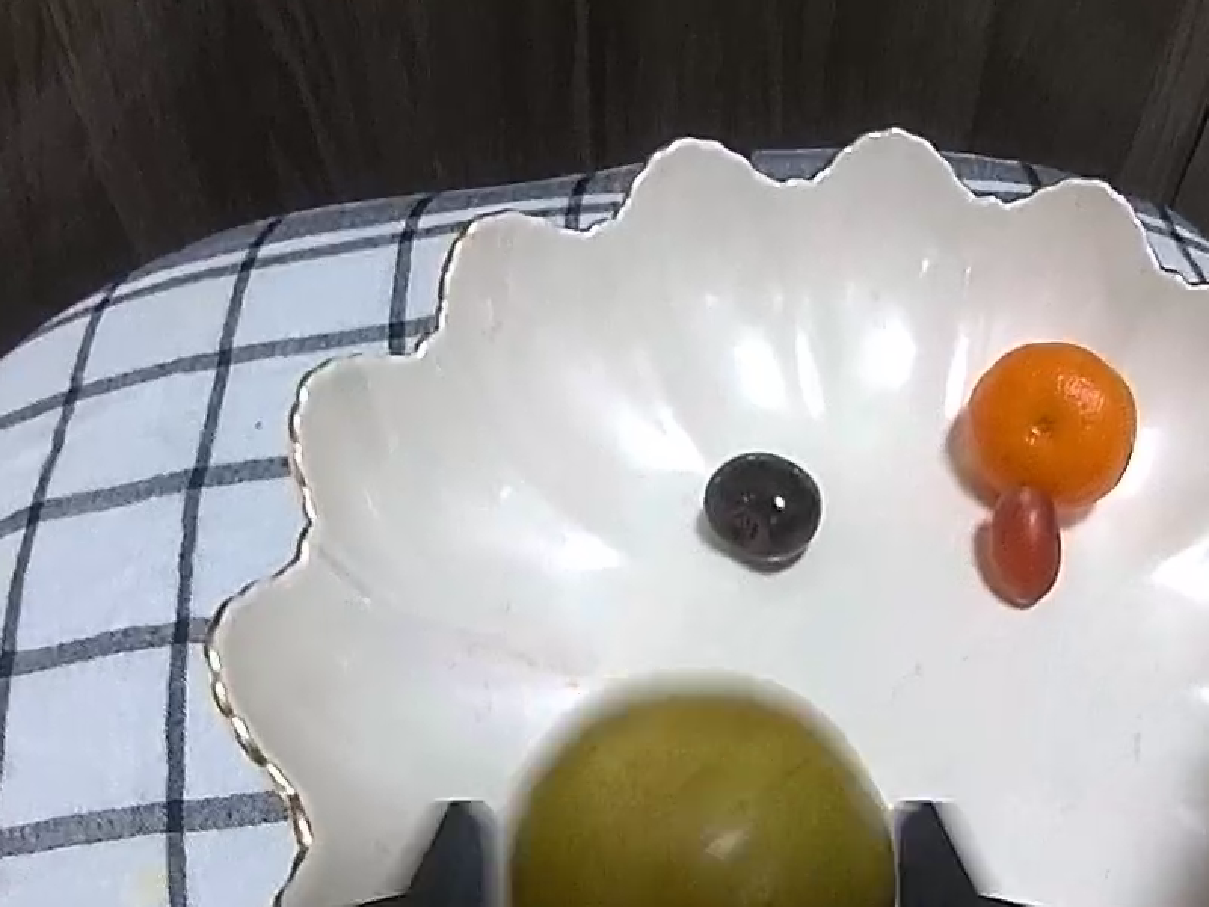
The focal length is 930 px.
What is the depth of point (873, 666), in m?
0.223
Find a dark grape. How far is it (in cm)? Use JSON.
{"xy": [762, 507], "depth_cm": 22.2}
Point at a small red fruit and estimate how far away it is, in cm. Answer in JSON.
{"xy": [1022, 545], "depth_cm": 22.1}
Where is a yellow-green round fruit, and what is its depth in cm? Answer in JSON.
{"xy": [702, 889], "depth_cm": 8.6}
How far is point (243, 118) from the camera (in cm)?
37.7
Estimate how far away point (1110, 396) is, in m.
0.220
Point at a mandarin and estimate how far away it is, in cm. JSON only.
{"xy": [1052, 424], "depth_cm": 22.1}
